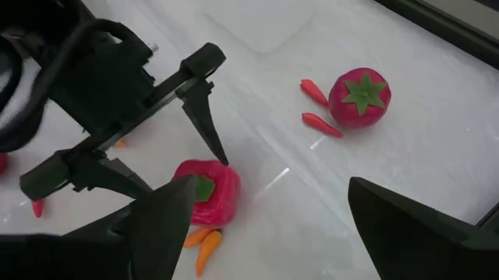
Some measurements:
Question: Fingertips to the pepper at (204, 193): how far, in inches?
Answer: Roughly 6.2in.

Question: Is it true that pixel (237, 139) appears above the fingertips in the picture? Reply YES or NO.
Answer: YES.

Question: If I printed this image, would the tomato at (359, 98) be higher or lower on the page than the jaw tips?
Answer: In the image, the tomato at (359, 98) appears higher than the jaw tips.

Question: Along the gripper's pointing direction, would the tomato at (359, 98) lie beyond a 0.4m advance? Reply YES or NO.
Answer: NO

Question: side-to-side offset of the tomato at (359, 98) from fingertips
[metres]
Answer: Roughly 0.103m right for the tomato at (359, 98).

